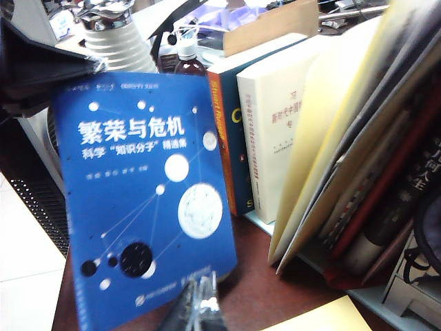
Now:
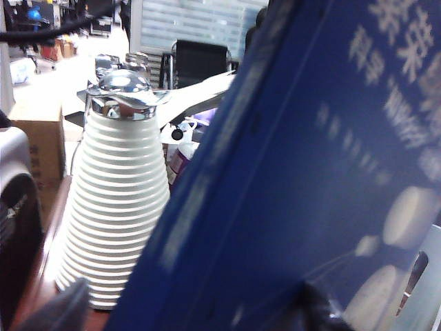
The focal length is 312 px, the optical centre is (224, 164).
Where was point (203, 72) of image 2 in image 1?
out of view
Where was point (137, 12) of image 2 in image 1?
out of view
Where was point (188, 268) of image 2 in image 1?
moved
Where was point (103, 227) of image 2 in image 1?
hidden
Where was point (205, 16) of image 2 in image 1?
out of view
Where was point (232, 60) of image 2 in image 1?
out of view
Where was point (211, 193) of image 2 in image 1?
moved
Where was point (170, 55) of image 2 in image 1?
out of view
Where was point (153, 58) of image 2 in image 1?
out of view
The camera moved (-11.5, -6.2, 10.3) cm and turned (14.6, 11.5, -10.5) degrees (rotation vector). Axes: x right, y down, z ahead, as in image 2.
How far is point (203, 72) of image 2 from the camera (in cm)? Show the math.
In image 1: out of view, so can't triangulate
Estimated depth ≈ 242.7 cm
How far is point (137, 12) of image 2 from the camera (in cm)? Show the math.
In image 1: out of view, so can't triangulate
Estimated depth ≈ 220.4 cm
